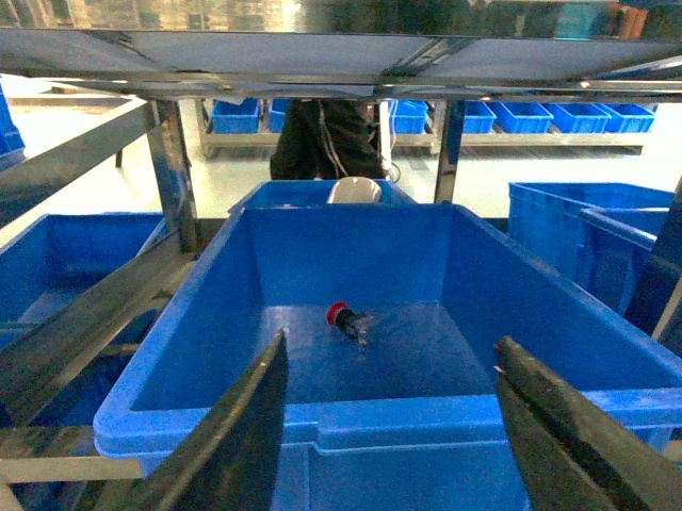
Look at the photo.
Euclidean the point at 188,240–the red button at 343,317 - 62.8cm
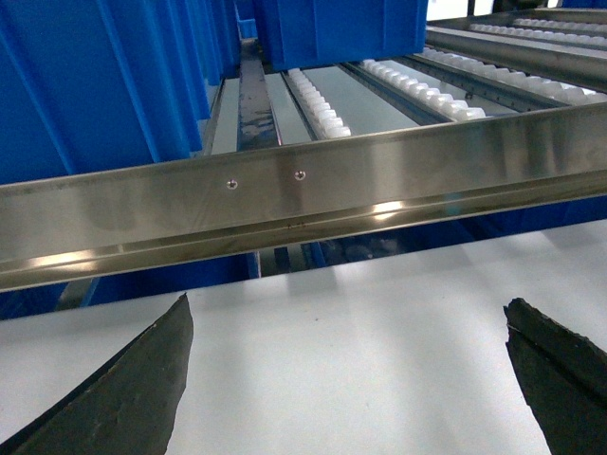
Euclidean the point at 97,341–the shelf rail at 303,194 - 26.1cm
